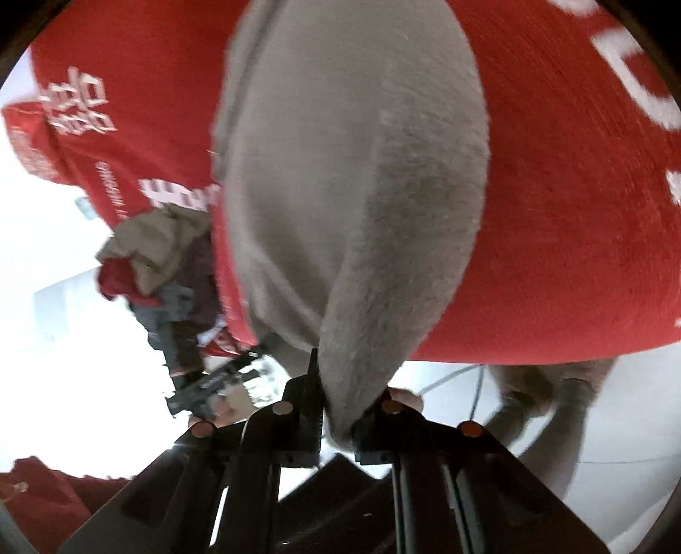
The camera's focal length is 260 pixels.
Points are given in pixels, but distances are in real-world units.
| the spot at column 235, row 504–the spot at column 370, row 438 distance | 4.5 cm. |
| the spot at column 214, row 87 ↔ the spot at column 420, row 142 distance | 52.7 cm. |
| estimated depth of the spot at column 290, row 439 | 7.2 cm. |
